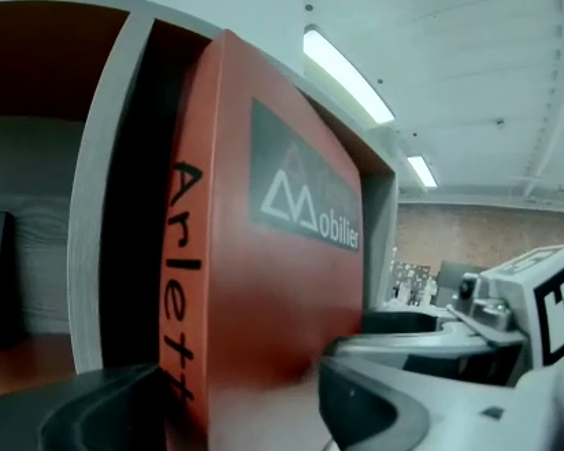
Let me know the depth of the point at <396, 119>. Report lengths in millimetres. It's 2581 mm away.
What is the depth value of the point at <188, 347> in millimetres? Its depth is about 63 mm.
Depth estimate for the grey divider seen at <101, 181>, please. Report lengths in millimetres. About 59 mm from the camera.
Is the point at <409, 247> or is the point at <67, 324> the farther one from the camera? My answer is the point at <409, 247>.
